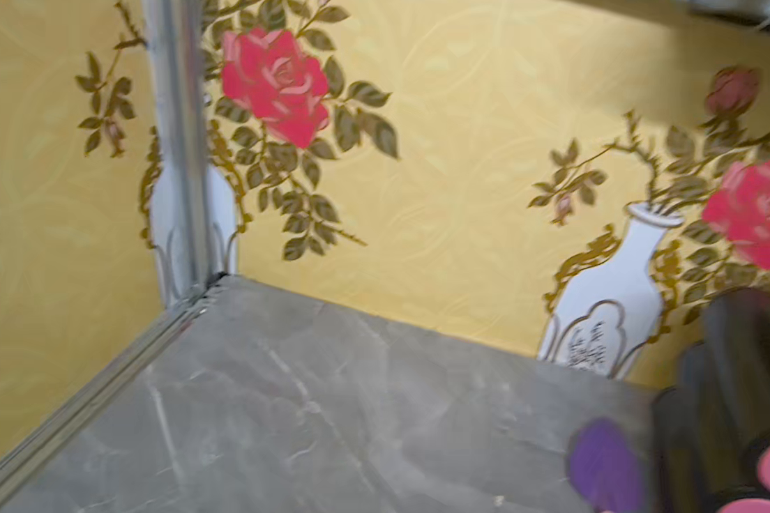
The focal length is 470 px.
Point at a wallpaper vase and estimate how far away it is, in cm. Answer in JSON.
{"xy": [599, 341], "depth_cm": 61.6}
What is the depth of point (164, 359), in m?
0.49
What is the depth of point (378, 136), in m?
0.53
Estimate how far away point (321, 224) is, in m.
0.59
